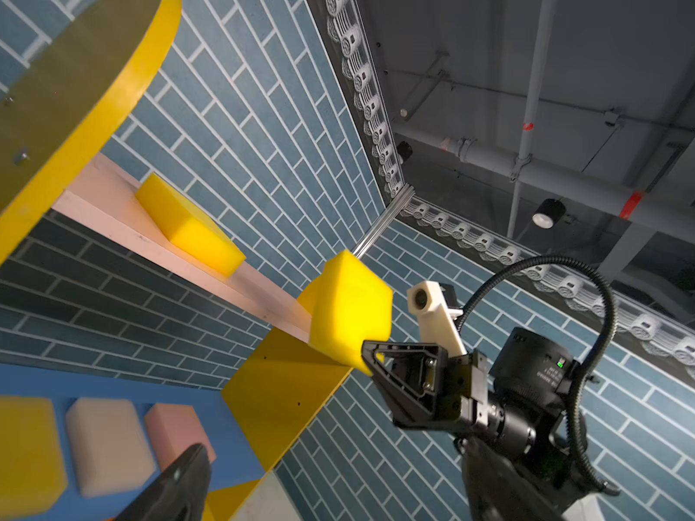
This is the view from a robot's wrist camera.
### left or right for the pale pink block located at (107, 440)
Left, judging by the image.

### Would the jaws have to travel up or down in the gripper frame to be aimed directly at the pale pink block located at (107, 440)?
You'd move down.

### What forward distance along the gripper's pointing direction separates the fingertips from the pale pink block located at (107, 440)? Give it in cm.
Something like 17.2 centimeters.

